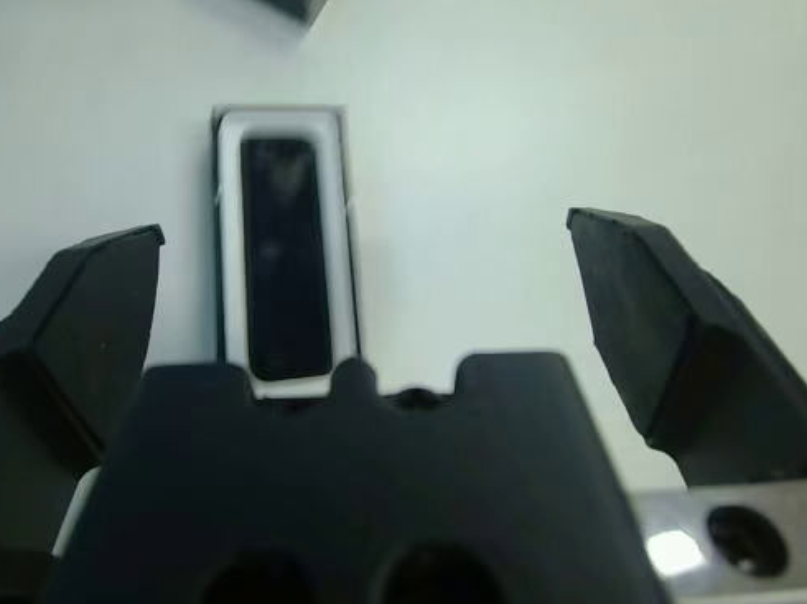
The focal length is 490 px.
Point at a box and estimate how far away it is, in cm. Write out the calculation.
Position in the image: (224, 239)
Edges: (216, 253), (351, 249)
Span in the image = √((351 − 216)² + (253 − 249)²) = 135 px
Actual span ≈ 4.7 cm
Distance = focal length × actual span ÷ span in the image = 490 × 4.7 ÷ 135 = 17.1 cm
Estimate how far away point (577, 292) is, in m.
0.217
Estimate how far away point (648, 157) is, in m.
0.240
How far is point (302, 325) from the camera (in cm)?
16.8
